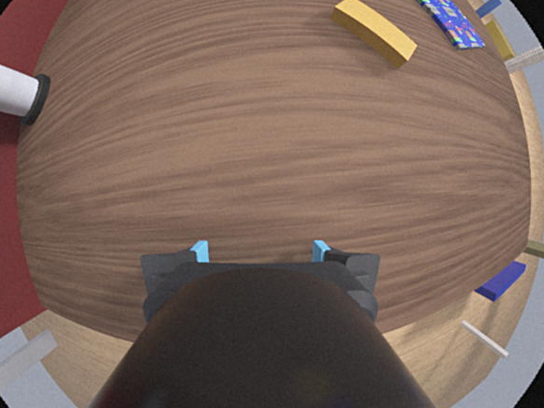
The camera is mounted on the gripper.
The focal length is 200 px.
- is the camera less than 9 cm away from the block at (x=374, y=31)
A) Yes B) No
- B) No
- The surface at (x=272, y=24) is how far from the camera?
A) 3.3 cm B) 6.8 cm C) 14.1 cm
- C) 14.1 cm
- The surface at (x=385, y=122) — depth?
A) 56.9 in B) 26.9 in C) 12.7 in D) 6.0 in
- D) 6.0 in
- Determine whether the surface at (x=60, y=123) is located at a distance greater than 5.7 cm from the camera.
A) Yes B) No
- A) Yes
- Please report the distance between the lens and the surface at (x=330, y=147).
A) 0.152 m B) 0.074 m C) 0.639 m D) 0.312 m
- A) 0.152 m
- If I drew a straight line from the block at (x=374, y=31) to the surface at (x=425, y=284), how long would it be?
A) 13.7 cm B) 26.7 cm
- B) 26.7 cm
